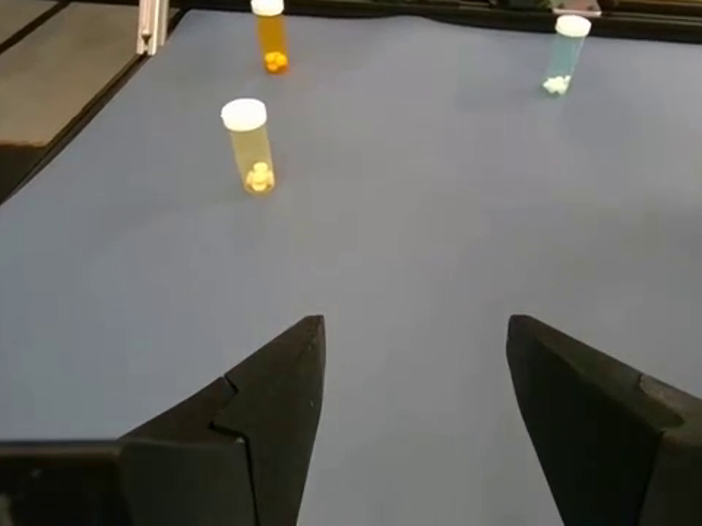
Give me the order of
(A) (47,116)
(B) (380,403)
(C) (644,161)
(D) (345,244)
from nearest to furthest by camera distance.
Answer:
(B) (380,403) < (D) (345,244) < (C) (644,161) < (A) (47,116)

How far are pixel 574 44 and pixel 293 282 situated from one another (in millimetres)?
309

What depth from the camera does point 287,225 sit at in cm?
31.7

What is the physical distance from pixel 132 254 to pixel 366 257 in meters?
0.146

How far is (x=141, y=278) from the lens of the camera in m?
0.292

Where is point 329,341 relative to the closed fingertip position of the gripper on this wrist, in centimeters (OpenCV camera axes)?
(-2.9, 2.4, 15.0)

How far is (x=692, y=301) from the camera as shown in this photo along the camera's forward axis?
265 millimetres

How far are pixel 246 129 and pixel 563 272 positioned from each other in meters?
0.214

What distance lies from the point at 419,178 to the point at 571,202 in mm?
109

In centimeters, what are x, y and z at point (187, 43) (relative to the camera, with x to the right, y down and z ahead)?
(-16.7, -22.6, 49.5)

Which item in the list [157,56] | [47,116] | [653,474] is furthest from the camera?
[47,116]

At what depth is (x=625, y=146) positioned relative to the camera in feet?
1.192

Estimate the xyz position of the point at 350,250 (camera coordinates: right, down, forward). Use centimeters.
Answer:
(0.0, -0.8, 30.0)

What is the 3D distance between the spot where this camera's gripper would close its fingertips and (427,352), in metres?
0.148

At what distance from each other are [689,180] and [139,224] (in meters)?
0.394

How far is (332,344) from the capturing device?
0.257 meters

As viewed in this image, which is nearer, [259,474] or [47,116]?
[259,474]

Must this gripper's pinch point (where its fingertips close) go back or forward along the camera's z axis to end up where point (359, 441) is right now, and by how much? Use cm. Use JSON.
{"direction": "forward", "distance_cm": 11.3}

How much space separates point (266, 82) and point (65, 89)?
173.2 cm

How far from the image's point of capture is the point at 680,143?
1.195ft

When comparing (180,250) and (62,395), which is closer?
(62,395)

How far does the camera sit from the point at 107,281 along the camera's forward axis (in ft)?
0.956

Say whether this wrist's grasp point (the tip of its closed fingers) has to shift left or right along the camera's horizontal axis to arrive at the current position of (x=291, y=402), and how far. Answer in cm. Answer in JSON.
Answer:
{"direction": "left", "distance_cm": 2.7}

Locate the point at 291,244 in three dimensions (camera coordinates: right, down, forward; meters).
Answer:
(-0.037, -0.012, 0.306)

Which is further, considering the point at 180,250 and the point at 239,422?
the point at 180,250

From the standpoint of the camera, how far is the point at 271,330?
26.4cm

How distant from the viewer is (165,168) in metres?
0.360
